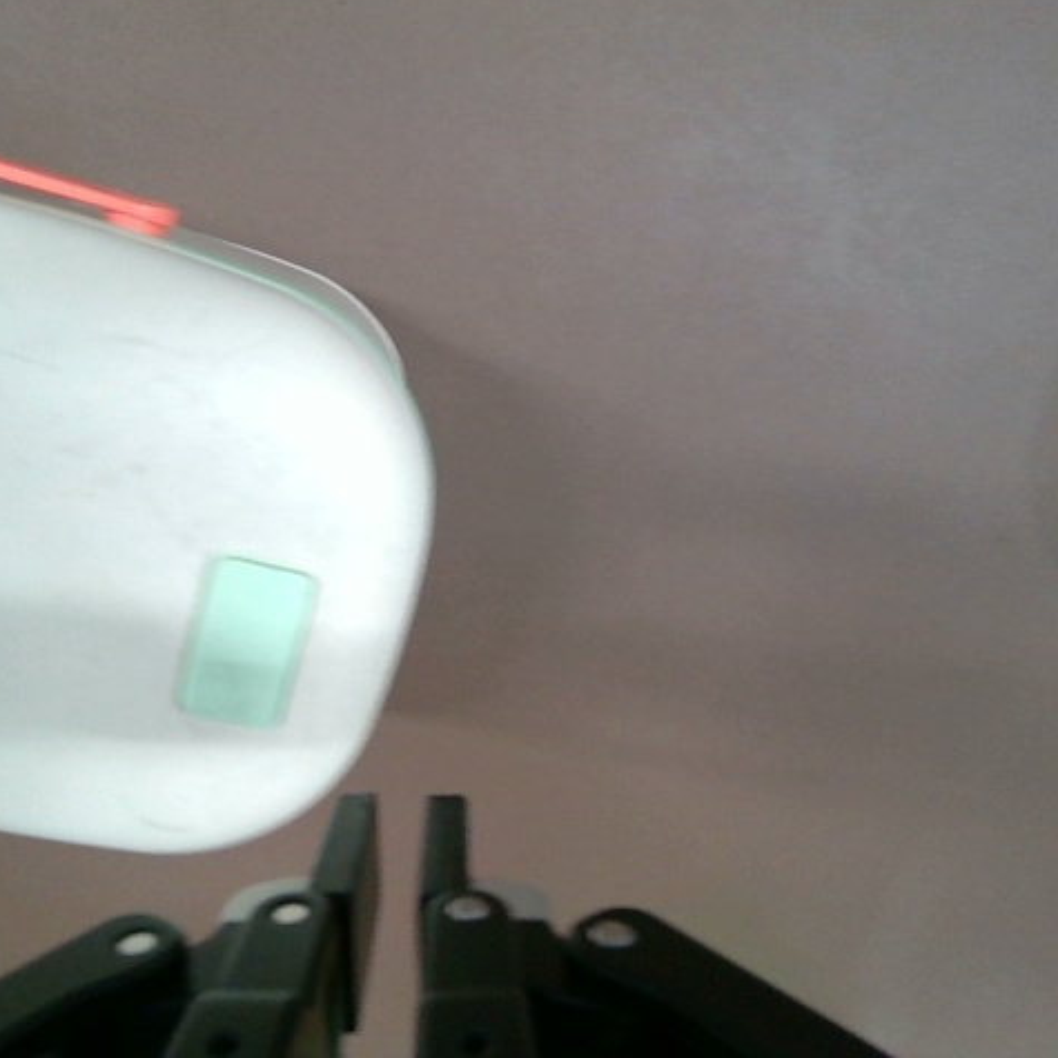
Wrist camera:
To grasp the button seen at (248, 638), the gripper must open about 3 centimetres.
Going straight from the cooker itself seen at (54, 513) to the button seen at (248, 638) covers 5 centimetres.
